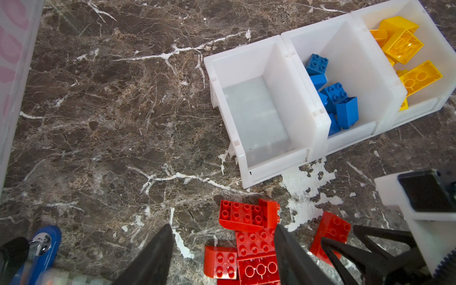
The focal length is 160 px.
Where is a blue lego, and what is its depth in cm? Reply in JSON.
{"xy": [315, 65], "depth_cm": 28.8}
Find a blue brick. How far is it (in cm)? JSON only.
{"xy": [319, 79], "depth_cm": 27.2}
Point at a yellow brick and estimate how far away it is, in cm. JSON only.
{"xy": [412, 77], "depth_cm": 25.8}
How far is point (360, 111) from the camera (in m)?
0.270
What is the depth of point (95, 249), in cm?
23.9
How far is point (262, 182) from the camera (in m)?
0.266
